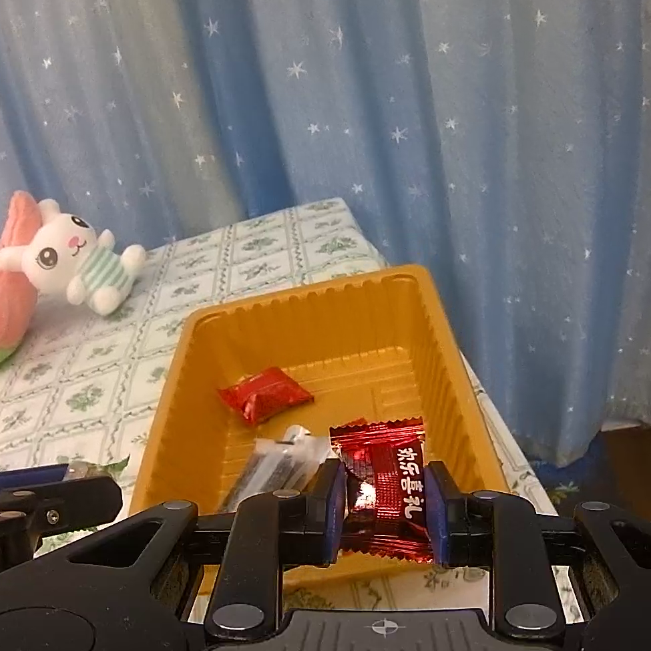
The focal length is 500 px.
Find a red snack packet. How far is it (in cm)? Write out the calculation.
Pixel: (260, 396)
Opposite edges: (256, 374), (274, 414)
Size in the image = sqrt((274 - 256)**2 + (414 - 374)**2) = 44 px
Physical size ~ 3.5 cm
Distance from the camera = focal length * physical size / size in the image = 500 * 3.5 / 44 = 39.8 cm
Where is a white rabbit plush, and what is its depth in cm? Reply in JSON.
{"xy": [71, 260], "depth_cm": 53.7}
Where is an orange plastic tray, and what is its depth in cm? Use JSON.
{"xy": [368, 341], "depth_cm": 43.7}
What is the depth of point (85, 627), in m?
0.048
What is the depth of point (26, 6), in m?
0.535
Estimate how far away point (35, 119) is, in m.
0.664
